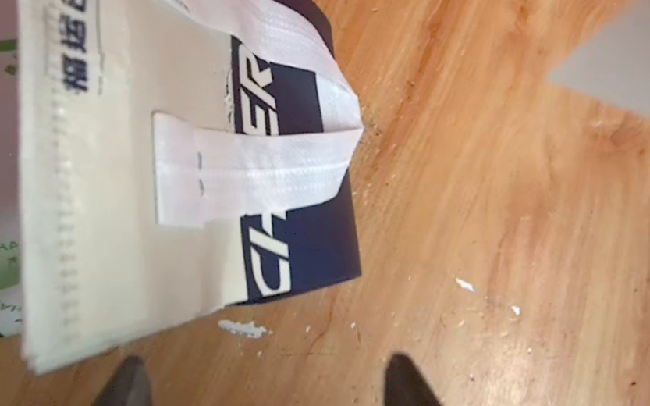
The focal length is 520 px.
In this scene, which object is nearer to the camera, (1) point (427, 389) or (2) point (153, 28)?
(1) point (427, 389)

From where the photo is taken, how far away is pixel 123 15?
107 millimetres

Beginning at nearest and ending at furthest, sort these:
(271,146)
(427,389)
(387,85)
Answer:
(427,389) → (271,146) → (387,85)

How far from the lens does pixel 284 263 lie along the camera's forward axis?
18.6 cm

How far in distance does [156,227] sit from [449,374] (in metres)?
0.27

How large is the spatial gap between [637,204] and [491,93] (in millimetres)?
115

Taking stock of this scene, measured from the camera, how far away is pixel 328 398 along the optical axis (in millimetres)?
331

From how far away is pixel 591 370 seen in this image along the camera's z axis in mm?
363

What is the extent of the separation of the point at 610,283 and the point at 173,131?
333 mm

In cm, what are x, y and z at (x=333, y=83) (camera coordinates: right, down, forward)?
(0.4, -4.9, 22.7)

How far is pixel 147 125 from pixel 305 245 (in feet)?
0.32

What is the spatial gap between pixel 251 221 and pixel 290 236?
0.082 ft

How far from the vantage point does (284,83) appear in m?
0.19

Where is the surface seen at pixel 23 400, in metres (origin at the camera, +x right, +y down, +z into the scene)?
(-0.168, 0.100, 0.301)

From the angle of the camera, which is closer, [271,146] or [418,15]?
[271,146]

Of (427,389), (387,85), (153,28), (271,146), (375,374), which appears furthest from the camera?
(387,85)

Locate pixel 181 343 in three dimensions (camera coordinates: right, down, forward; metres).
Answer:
(-0.085, 0.074, 0.319)

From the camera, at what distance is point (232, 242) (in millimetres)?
158

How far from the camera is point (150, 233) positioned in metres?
0.12

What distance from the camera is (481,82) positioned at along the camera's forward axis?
0.38 meters

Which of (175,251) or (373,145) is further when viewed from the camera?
(373,145)

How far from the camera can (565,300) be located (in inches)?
14.39

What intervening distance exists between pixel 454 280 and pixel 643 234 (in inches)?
5.25
